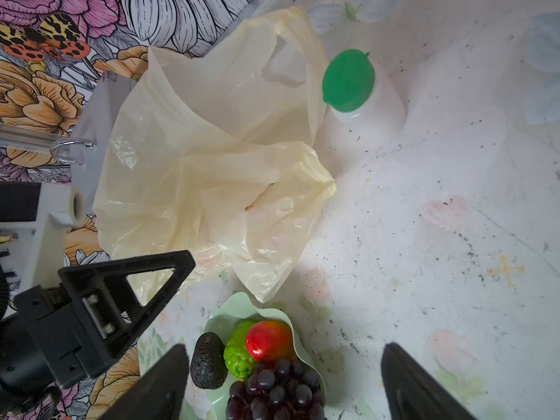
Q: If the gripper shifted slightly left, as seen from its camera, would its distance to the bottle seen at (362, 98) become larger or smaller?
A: Larger.
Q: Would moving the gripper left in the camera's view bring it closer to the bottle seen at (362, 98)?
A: No.
